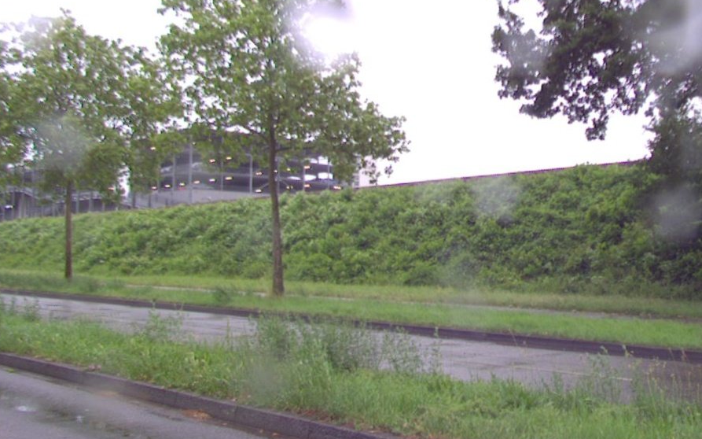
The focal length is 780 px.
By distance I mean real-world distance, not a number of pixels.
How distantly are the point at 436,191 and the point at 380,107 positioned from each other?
1920cm

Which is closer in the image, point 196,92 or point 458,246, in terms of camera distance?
point 196,92

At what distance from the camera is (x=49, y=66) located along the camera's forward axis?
3623cm

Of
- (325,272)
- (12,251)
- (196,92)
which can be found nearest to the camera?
(196,92)

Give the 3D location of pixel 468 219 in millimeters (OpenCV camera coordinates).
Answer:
(5674, 29, 37348)

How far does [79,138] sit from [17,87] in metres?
3.96

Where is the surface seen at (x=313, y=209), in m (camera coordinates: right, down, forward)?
(-2.22, -0.60, 50.11)

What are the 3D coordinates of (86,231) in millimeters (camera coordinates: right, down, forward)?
(-23457, 1085, 75260)

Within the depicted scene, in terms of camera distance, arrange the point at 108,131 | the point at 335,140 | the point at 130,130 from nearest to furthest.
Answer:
the point at 335,140
the point at 108,131
the point at 130,130

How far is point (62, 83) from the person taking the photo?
3241cm

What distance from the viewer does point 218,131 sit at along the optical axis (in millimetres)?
27145

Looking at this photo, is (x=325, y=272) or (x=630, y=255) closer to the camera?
(x=630, y=255)

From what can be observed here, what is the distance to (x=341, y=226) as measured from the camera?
4531cm

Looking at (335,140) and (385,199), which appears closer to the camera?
(335,140)

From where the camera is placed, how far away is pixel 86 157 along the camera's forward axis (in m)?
32.1

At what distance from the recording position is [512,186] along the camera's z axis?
39.4 metres

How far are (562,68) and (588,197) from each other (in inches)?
556

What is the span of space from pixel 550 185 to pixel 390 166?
14458 millimetres

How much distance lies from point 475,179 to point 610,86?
24827 millimetres

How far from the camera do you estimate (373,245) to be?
1585 inches

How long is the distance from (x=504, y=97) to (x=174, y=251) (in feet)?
121

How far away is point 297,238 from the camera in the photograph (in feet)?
149

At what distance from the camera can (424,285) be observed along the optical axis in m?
33.9
